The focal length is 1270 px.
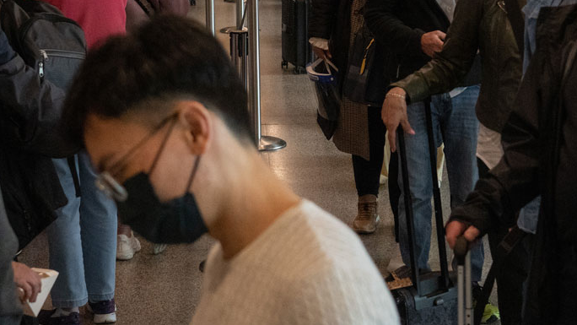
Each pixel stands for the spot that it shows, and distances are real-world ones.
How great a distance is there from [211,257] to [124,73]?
0.27 m

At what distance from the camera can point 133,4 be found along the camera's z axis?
5.50 metres

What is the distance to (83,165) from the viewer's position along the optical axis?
4.77 meters

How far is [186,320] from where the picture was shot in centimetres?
492

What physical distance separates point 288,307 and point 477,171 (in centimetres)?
335

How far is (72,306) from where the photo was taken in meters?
4.76

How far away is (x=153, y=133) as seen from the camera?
4.72 feet

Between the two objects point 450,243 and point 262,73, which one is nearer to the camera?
point 450,243

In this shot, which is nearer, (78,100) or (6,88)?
(78,100)

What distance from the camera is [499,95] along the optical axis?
385 cm

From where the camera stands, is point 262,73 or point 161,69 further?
point 262,73

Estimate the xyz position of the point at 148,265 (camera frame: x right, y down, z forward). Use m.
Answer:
(-0.61, 0.45, 5.60)

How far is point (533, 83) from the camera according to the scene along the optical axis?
2.74m

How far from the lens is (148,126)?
1439 millimetres

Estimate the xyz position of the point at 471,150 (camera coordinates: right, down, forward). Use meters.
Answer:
(0.67, -0.04, 4.62)

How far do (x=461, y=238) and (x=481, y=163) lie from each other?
1.68 m

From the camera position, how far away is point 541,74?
270 cm

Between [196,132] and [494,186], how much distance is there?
1397 mm

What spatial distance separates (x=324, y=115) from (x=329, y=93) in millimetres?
129

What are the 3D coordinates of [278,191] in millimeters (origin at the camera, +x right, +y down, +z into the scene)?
(-11, 33, 1469)

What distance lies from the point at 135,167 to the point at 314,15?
14.7 ft

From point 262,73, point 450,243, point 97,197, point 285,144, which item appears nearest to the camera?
point 450,243

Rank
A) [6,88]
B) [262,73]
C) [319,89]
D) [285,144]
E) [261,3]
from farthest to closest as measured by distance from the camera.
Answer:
[261,3]
[262,73]
[285,144]
[319,89]
[6,88]
